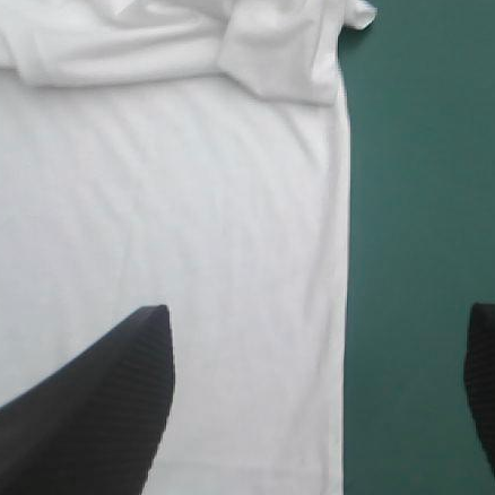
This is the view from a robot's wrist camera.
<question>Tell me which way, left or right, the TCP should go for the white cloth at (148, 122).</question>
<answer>Left</answer>
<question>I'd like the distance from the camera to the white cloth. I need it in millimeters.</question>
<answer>About 427 mm</answer>
